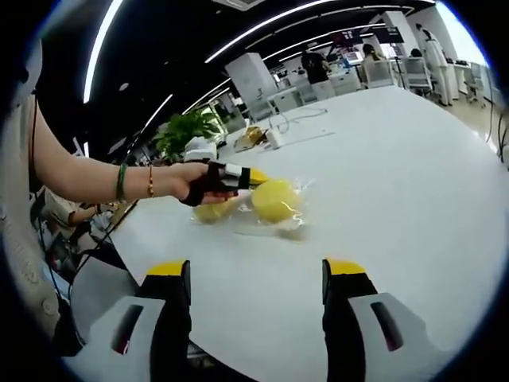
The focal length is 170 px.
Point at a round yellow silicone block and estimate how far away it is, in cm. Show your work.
Position in the image: (276, 202)
Edge pixels: (257, 212), (293, 190)
Size in pixels = √((293 − 257)² + (212 − 190)²) = 42 px
Real size ≈ 7.2 cm
Distance from the camera = focal length × real size ÷ size in pixels = 170 × 7.2 ÷ 42 = 29.1 cm
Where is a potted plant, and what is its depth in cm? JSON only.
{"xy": [183, 127], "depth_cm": 76.4}
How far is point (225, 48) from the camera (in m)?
3.133
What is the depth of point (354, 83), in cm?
212.2
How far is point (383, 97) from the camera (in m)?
0.507
